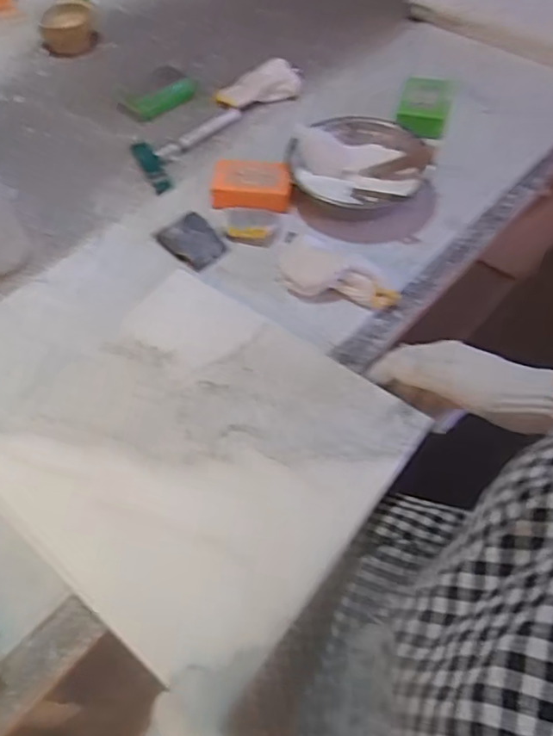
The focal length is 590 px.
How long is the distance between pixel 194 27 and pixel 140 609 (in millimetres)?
905

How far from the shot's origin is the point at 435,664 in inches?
10.64

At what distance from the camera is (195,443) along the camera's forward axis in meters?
0.529

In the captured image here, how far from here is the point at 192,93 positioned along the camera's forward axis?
2.750ft

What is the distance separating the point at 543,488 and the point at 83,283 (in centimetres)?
50.4

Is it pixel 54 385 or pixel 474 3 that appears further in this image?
pixel 474 3

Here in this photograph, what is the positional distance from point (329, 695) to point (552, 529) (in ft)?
0.866

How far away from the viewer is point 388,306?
2.064ft

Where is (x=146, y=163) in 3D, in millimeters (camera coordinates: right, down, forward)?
(-176, -275, 759)

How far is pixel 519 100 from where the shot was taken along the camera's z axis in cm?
82.8

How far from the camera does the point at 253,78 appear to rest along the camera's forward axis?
0.842m

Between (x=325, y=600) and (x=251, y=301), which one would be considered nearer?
(x=325, y=600)

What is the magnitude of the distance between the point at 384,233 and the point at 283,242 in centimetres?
11.7

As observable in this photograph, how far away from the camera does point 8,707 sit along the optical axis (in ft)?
1.384

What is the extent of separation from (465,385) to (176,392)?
253 mm

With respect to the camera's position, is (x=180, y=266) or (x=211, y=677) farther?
(x=180, y=266)

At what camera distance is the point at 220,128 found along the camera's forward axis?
0.796m

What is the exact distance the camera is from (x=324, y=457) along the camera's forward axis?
528 millimetres

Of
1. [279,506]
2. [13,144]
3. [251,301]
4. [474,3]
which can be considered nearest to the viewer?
[279,506]

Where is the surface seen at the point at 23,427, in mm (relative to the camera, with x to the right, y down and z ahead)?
(-235, 55, 525)

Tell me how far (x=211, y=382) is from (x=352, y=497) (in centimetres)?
16.3

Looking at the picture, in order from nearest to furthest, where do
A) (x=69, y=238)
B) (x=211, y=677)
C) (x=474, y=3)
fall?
(x=211, y=677) → (x=69, y=238) → (x=474, y=3)

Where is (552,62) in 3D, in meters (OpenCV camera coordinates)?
(0.382, -0.434, 0.866)
